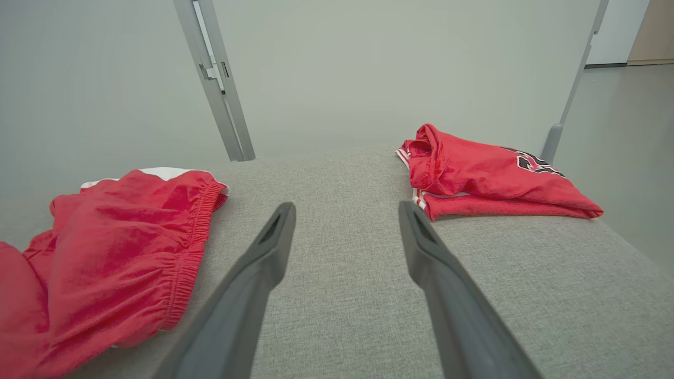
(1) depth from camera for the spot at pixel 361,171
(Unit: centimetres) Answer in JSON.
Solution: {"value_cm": 38.6}
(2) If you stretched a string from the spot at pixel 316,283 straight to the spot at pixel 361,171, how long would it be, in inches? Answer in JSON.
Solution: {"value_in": 7.8}
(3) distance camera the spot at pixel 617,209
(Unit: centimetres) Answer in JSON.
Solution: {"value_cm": 109.9}
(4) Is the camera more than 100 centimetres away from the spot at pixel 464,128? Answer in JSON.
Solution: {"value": false}
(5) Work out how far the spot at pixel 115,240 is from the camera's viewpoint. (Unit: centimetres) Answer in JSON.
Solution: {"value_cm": 20.6}
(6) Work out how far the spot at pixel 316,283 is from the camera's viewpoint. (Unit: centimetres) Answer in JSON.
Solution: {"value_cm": 22.7}
